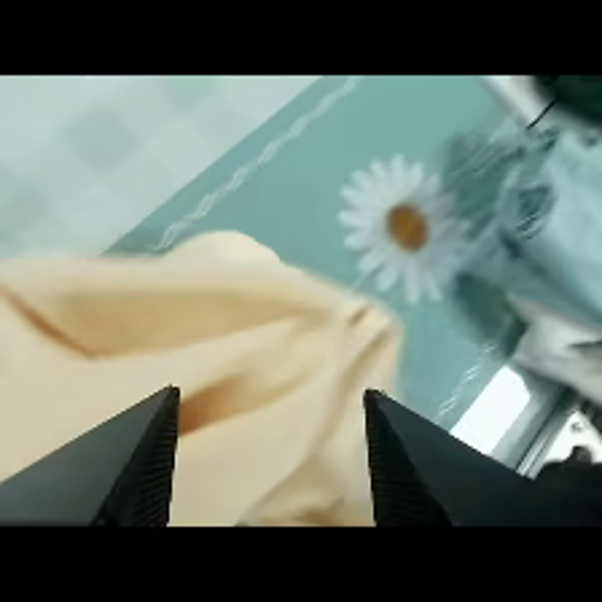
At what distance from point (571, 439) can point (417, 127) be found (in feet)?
0.888

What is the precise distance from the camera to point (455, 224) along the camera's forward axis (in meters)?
0.497

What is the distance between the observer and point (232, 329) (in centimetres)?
39.8

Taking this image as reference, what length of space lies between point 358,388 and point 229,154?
0.179m

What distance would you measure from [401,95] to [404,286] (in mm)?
152

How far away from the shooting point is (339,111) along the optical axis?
0.473m

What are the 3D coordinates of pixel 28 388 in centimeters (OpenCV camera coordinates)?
(-14.0, 4.3, 35.8)

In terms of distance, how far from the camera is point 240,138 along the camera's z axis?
1.438ft

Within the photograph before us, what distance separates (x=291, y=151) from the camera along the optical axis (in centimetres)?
45.1

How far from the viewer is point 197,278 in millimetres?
386

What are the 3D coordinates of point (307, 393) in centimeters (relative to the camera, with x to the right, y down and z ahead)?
(1.7, 5.2, 40.4)

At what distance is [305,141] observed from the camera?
457 millimetres

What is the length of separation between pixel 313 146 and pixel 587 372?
26.5 centimetres

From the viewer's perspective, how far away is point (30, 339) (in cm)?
36.2

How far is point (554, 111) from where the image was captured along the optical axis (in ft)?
1.845

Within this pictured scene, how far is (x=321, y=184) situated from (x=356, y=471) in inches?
7.81

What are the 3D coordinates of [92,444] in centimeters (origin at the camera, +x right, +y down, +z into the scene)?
(-2.8, 2.0, 9.5)
